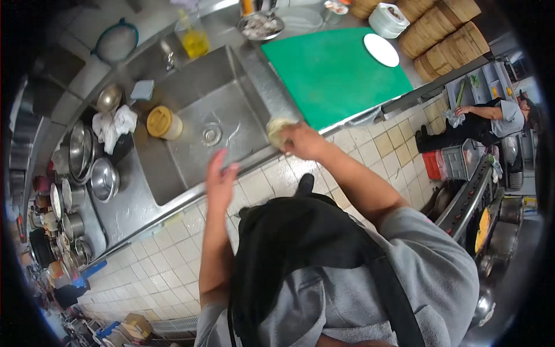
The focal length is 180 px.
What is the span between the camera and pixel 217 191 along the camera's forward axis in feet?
1.29

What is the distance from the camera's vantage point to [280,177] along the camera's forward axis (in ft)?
4.48

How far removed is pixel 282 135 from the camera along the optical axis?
50.6cm

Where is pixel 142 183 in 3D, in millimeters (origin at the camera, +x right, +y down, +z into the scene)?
(-502, 34, 519)

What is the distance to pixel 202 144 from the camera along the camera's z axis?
82.9cm

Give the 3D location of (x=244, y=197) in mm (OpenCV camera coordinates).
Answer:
(-254, 179, 1347)

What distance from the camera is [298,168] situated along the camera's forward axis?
4.532 feet

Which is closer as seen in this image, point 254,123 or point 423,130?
point 254,123

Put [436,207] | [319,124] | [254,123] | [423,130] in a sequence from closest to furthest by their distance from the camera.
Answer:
[319,124] < [254,123] < [436,207] < [423,130]

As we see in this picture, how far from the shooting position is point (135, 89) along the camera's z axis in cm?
48.3

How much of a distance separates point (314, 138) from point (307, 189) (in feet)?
3.14

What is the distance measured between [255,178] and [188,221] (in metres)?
0.68

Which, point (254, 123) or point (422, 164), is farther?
point (422, 164)

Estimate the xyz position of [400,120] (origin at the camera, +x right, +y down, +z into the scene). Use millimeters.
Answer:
(1293, -567, 1485)

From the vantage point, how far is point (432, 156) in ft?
4.52

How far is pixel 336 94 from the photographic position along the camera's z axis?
0.55 metres

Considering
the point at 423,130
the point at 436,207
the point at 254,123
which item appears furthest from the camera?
the point at 423,130

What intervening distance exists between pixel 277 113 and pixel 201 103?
1.685ft

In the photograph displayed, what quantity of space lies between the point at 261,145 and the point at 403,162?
148.5 centimetres

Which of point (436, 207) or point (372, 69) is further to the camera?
point (436, 207)

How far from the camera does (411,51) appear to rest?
0.54 metres

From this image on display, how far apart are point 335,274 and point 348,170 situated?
0.24 metres

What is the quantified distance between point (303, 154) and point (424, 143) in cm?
195.8
